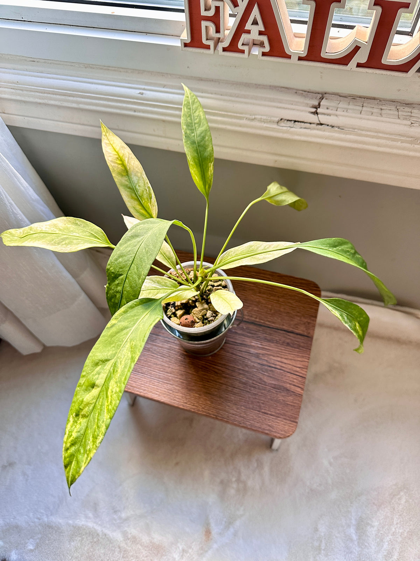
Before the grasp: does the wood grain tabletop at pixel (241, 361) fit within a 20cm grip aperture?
No.
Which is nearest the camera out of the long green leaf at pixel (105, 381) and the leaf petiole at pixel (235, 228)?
The long green leaf is closer to the camera.
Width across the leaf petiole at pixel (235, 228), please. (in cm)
It's about 0.4cm across.
